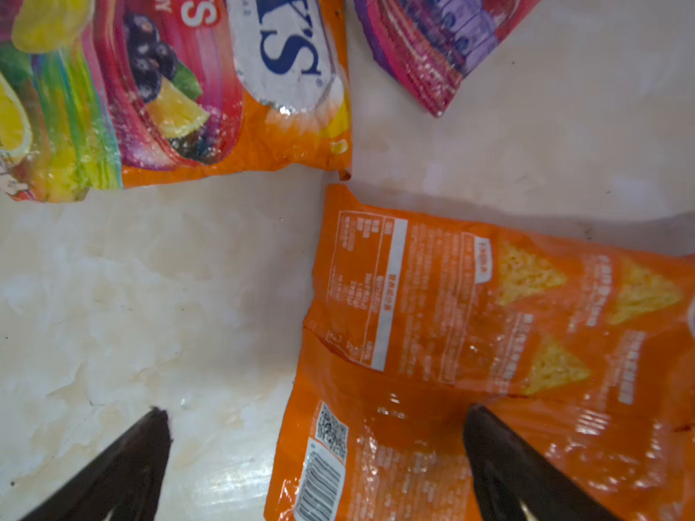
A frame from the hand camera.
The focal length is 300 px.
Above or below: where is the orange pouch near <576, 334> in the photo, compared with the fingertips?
Above.
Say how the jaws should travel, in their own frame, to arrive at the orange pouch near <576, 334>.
8.3 cm right, 2.3 cm up and 1.4 cm forward.
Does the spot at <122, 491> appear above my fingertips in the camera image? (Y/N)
N.
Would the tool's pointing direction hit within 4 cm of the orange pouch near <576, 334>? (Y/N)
N.
